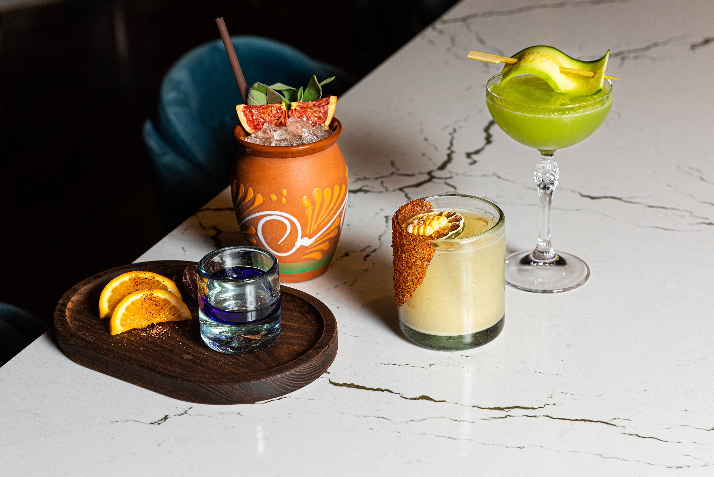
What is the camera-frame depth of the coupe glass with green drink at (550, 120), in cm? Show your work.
Edges: (539, 46), (560, 292)
Physical size across the line of sight ≈ 19.8 cm
Size in pixels = √((560 − 539)² + (292 − 46)²) = 247 px
Focal length ≈ 1440 px
Depth = focal length × physical size / size in pixels = 1440 × 19.8 / 247 = 115.4 cm
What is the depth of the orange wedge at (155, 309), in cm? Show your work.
Edges: (109, 324), (188, 308)
Physical size across the line of sight ≈ 6.2 cm
Size in pixels = √((188 − 109)² + (324 − 308)²) = 81 px
Depth = focal length × physical size / size in pixels = 1440 × 6.2 / 81 = 110.2 cm
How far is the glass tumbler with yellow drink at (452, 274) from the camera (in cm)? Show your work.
Edges: (450, 194), (450, 350)
Physical size across the line of sight ≈ 11.7 cm
Size in pixels = 350 − 194 = 156 px
Depth = focal length × physical size / size in pixels = 1440 × 11.7 / 156 = 108.0 cm
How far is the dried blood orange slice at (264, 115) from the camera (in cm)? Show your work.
Edges: (239, 118), (287, 117)
Physical size across the line of sight ≈ 3.9 cm
Size in pixels = √((287 − 239)² + (118 − 117)²) = 48 px
Depth = focal length × physical size / size in pixels = 1440 × 3.9 / 48 = 117.0 cm
